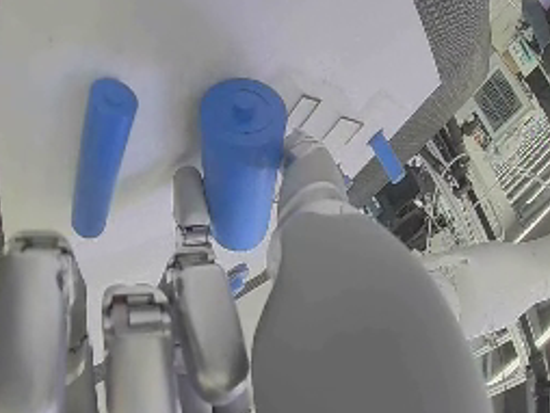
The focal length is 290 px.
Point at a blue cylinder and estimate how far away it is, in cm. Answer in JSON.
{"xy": [109, 107], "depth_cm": 7.0}
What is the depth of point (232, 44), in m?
0.097
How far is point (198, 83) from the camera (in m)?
0.102
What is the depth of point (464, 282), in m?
0.362
